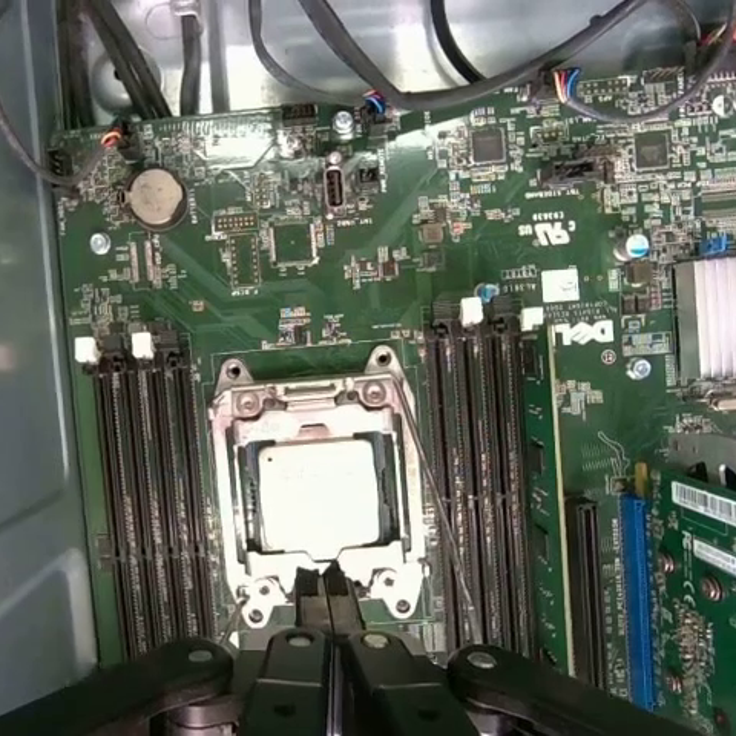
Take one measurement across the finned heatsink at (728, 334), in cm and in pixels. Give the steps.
Physical size ≈ 4.2 cm
Endpoints: (724, 258), (731, 378)
Size in the image = √((731 − 724)² + (378 − 258)²) = 120 px
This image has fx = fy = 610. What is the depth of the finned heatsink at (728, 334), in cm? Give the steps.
Depth = focal length × physical size / size in the image = 610 × 4.2 / 120 = 21.4 cm
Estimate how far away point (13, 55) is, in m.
0.21
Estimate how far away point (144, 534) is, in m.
0.23
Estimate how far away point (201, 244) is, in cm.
23.0
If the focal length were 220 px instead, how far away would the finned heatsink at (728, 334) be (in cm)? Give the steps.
Depth = focal length × physical size / size in the image = 220 × 4.2 / 120 = 7.7 cm
